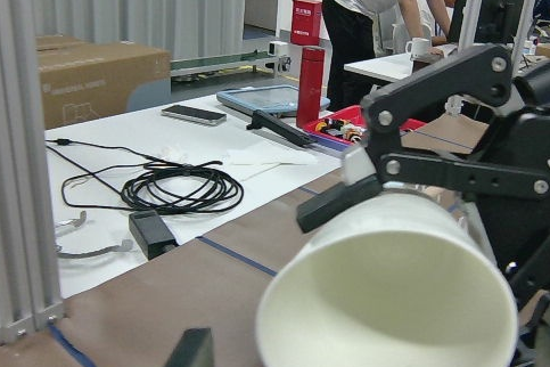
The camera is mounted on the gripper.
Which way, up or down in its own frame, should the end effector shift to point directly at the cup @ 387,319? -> Down.
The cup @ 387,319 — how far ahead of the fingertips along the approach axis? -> Approximately 6.6 cm.
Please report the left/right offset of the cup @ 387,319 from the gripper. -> 0.8 cm right.
